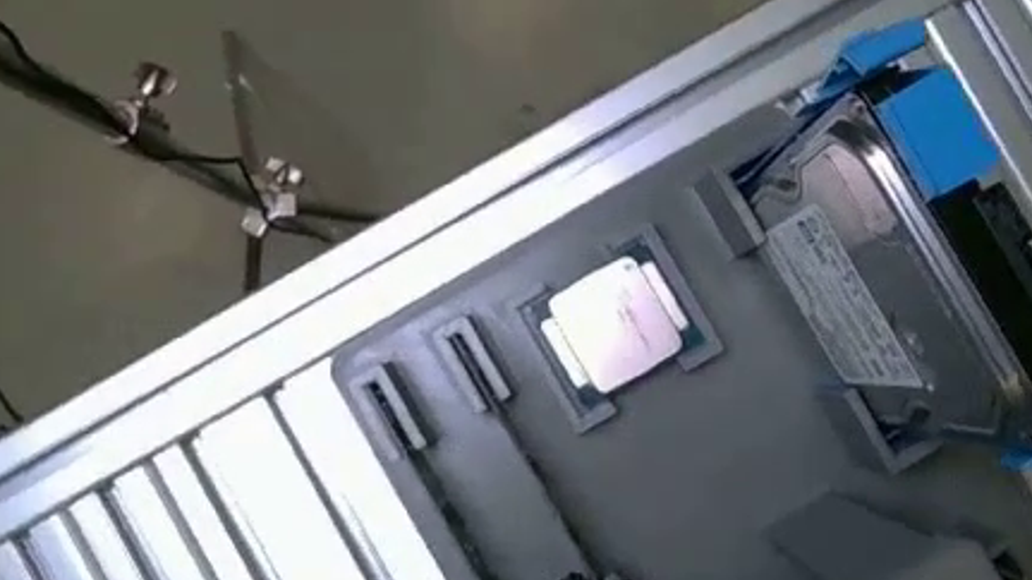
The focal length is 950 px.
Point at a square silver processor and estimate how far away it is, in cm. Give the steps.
Position in the image: (614, 324)
Edge pixels: (556, 359), (670, 292)
Span in the image = sqrt((670 - 556)^2 + (359 - 292)^2) = 132 px
Real span: about 4.9 cm
Distance from the camera = focal length * real span / span in the image = 950 * 4.9 / 132 = 35.3 cm
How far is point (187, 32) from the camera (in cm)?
126.3
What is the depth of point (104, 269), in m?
1.262
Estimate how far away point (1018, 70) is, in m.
0.376
